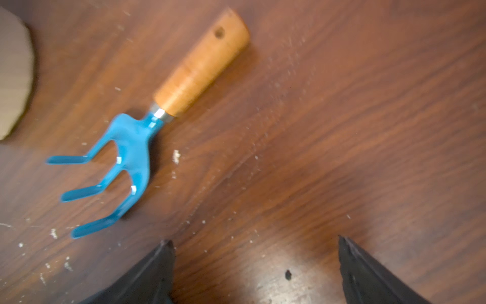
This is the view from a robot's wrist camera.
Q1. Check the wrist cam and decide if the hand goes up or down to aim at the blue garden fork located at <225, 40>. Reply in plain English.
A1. Shift up, then it points at the blue garden fork located at <225, 40>.

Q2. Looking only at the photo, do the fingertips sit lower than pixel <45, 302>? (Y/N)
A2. N.

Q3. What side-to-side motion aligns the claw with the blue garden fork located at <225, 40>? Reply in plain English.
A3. Close to 0.8in to the left.

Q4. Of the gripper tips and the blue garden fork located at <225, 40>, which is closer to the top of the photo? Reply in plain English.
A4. The blue garden fork located at <225, 40> is nearer the top of the photo than the gripper tips.

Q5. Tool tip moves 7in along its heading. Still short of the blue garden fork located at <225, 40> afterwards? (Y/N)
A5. N

